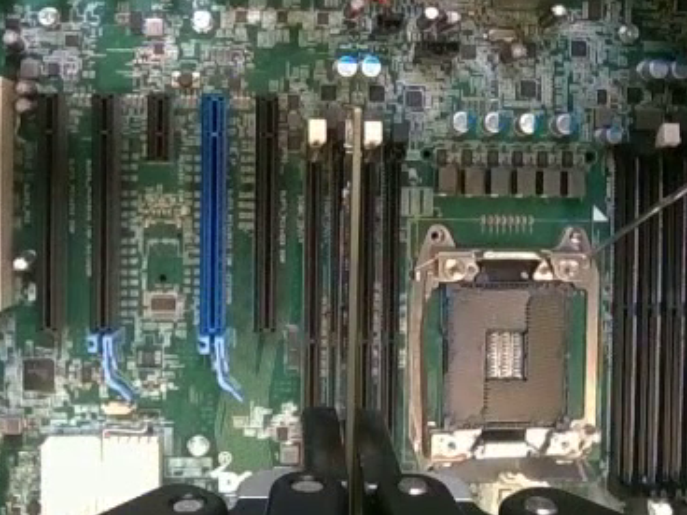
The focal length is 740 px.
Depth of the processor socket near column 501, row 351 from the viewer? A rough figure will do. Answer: ~30 centimetres
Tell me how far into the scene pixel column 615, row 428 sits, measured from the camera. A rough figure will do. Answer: ~31 centimetres
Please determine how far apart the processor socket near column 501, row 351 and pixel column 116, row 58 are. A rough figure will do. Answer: ~19 centimetres
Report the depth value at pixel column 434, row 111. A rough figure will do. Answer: ~29 centimetres
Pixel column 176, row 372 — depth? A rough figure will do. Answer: ~28 centimetres
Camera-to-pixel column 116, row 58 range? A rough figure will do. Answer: ~27 centimetres
